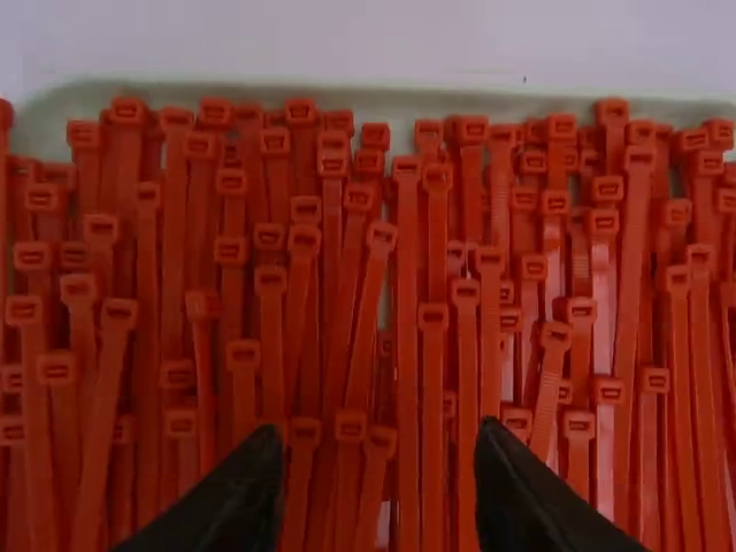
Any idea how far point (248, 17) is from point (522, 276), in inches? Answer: The distance is about 4.9 inches.
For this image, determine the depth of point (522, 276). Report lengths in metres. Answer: It's 0.141 metres away.
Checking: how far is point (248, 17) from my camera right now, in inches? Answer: Looks like 5.9 inches.
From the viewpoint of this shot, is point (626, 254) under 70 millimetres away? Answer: no
